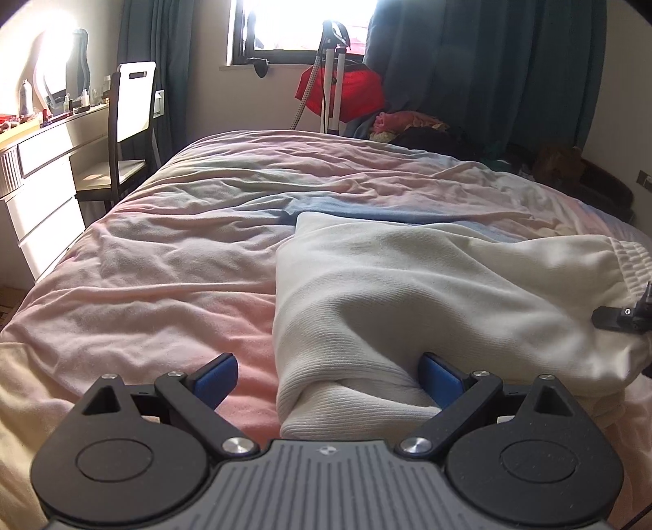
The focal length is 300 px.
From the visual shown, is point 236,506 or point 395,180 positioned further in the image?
point 395,180

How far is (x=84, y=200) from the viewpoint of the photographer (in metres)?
1.14

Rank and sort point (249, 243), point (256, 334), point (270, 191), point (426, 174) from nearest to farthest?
point (256, 334) → point (249, 243) → point (270, 191) → point (426, 174)

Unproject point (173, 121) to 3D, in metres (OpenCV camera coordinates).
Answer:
(-1.036, -1.092, 1.653)

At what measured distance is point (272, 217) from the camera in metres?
0.39

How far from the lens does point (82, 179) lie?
3.862 feet

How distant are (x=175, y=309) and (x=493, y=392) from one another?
0.24 m

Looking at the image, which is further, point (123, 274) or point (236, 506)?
point (123, 274)

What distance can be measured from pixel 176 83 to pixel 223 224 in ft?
6.24

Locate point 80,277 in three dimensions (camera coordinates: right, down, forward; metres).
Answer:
(-0.261, -0.006, 0.244)

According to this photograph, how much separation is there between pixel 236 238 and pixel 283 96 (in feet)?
5.58

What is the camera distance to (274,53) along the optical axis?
4.847 ft

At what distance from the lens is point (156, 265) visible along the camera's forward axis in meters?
0.28

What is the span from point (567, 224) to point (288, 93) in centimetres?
170.5

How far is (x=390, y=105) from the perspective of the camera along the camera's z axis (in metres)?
1.46

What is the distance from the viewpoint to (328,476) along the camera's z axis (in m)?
0.05

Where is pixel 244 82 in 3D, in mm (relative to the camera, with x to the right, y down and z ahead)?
(-523, -1279, 1581)

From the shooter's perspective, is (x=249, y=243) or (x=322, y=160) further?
(x=322, y=160)

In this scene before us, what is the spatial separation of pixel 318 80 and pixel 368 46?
0.48 meters

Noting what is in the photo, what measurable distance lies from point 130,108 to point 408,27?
150.8 centimetres

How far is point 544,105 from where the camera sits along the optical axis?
127.1 centimetres

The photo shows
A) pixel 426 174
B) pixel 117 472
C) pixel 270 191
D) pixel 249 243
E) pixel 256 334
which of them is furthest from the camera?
pixel 426 174

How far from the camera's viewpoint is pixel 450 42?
1203 mm
